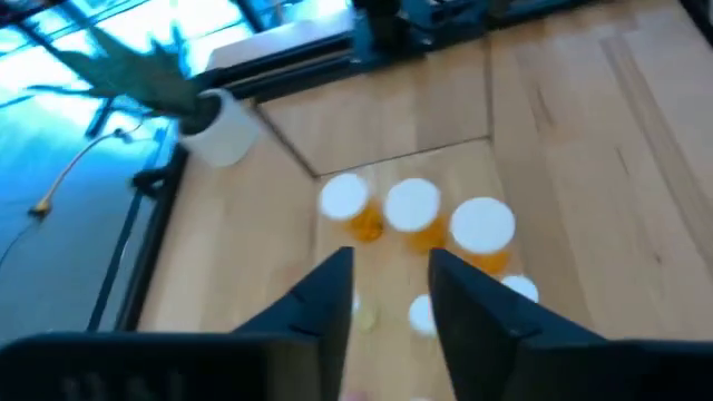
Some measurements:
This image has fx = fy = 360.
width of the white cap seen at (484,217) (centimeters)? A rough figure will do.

~5 cm

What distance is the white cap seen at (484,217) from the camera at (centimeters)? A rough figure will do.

~28 cm

